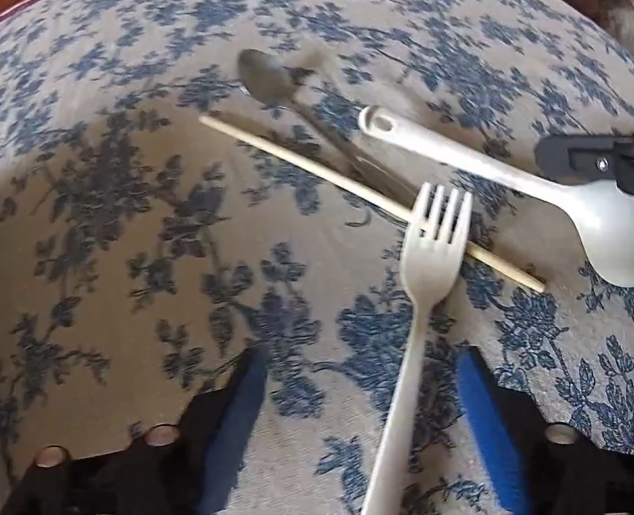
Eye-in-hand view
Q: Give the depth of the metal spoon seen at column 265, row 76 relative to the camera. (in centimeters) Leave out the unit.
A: 21.7
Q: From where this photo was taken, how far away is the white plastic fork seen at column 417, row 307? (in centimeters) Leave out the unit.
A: 15.1
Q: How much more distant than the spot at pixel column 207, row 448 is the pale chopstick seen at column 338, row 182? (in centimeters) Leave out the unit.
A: 10.7
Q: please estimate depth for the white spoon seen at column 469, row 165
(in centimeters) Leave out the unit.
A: 17.9
